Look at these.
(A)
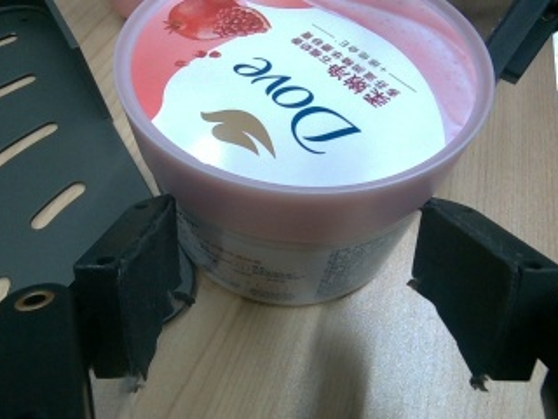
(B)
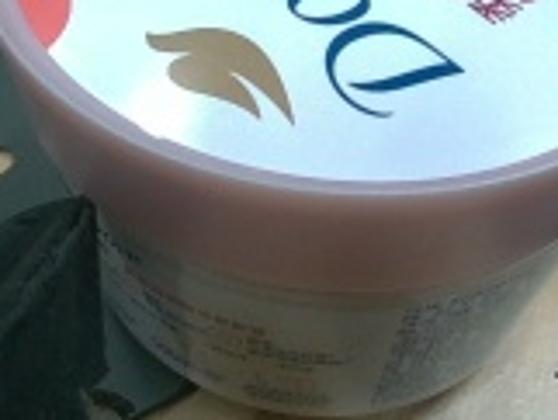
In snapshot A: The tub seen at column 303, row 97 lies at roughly 79 millimetres from the camera.
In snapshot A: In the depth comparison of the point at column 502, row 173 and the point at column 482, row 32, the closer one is the point at column 502, row 173.
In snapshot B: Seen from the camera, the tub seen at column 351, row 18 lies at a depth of 78 millimetres.
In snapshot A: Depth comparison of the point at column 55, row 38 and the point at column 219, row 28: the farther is the point at column 55, row 38.
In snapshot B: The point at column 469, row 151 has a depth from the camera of 70 millimetres.
